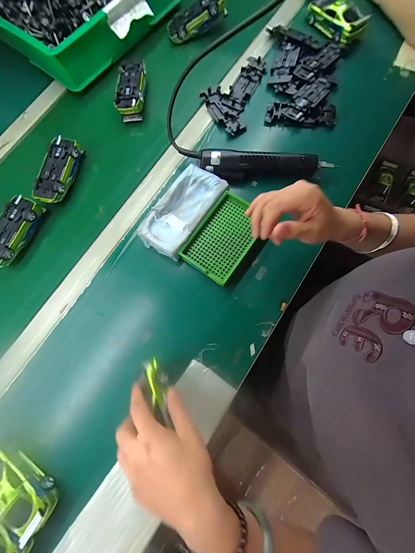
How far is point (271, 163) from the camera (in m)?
0.373
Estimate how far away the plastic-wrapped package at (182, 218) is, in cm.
38.7
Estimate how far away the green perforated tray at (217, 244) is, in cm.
37.0
